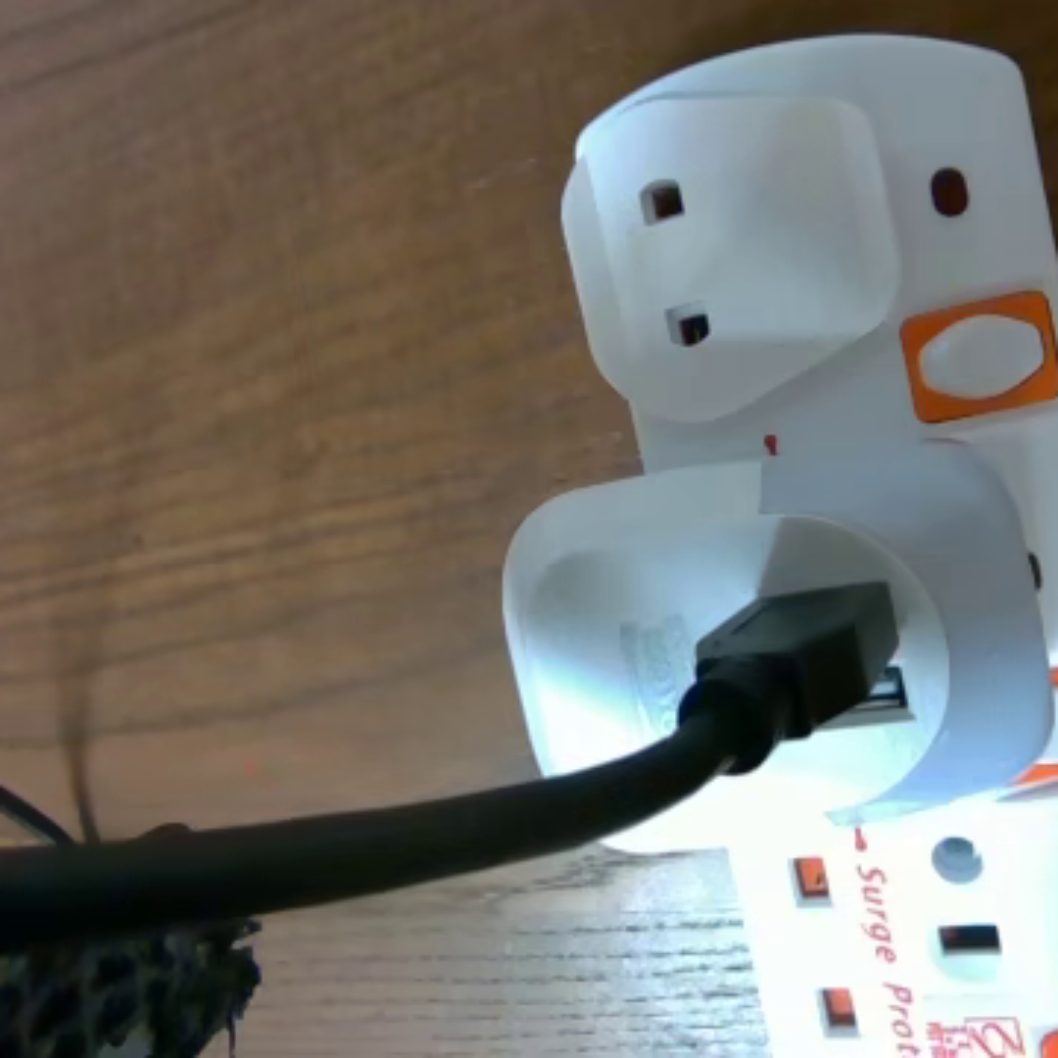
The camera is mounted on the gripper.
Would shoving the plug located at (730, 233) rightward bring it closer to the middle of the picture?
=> No.
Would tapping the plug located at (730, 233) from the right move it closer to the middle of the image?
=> Yes.
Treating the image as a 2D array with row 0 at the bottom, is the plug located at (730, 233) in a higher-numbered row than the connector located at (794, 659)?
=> Yes.
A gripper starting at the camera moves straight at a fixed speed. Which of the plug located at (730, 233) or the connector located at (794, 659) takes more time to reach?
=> The plug.
